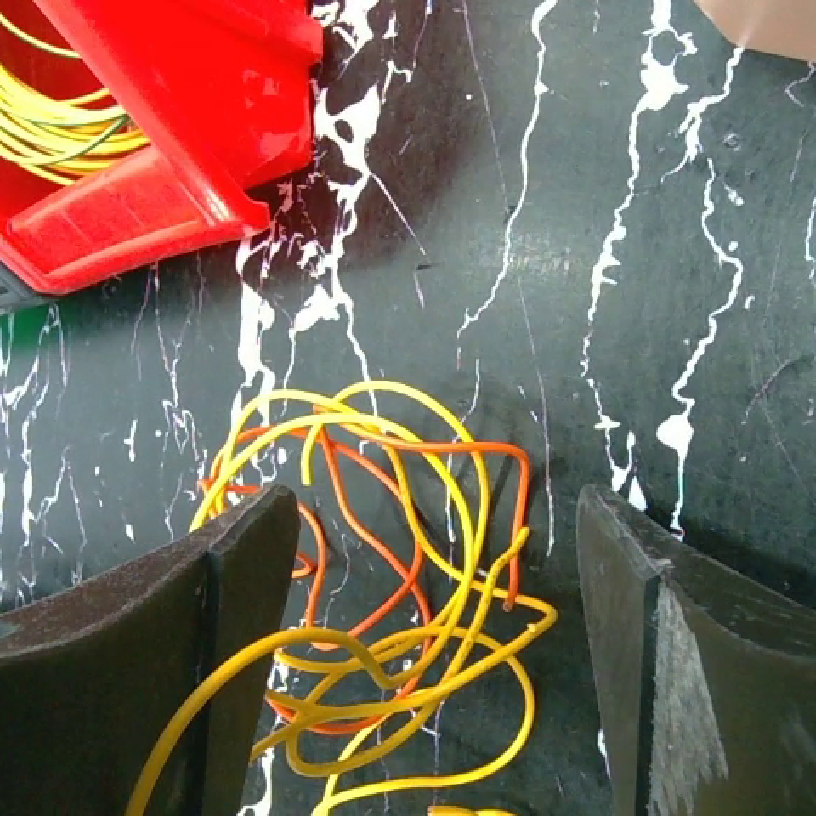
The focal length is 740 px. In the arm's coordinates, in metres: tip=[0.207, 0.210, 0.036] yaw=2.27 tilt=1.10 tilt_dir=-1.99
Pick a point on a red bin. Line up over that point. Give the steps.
Red bin: at (201, 63)
Going straight down, the gripper lands at: (504, 496)
Offset right in the picture ≈ -0.056 m
Offset up in the picture ≈ 0.103 m
Picture right, in the arm's axes = (cos(yaw), sin(yaw)) = (cos(2.27), sin(2.27)) = (-0.644, 0.765)
Picture up, in the arm's axes = (-sin(yaw), cos(yaw)) = (-0.765, -0.644)
Move = offset right × picture right + offset up × picture up = -0.056 × (-0.644, 0.765) + 0.103 × (-0.765, -0.644) = (-0.043, -0.109) m
Goal = tip + move = (0.207, 0.210) + (-0.043, -0.109) = (0.164, 0.101) m
Distance to move = √((-0.043)² + (-0.109)²) = 0.117 m
Lined up already (within 0.02 m)? 0.117 ≥ 0.02, so no
